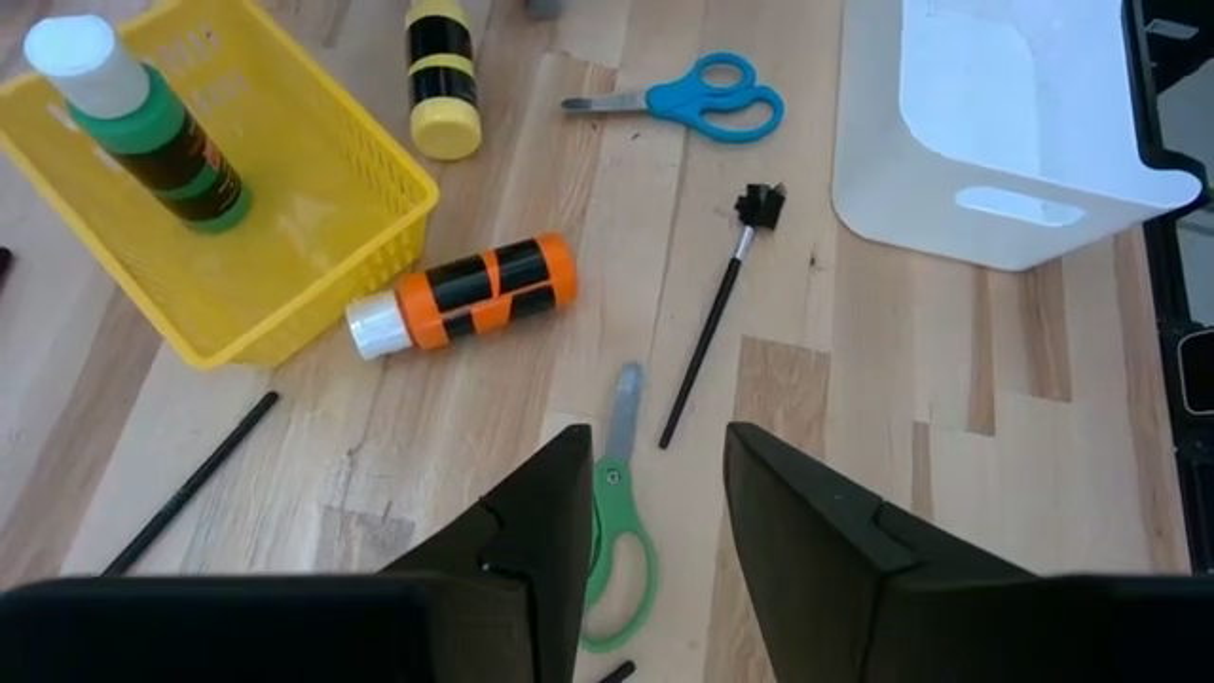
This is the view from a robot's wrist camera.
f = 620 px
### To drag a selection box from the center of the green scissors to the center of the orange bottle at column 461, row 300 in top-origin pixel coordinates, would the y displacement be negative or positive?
Negative

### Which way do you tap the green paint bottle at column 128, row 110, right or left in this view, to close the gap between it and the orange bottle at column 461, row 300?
Right

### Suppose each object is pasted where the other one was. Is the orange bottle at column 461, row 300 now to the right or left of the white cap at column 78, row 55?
Left

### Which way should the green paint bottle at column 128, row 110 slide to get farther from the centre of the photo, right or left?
Left

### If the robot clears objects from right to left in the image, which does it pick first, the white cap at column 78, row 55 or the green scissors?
The green scissors

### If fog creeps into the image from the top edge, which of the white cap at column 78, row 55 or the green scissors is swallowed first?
The white cap

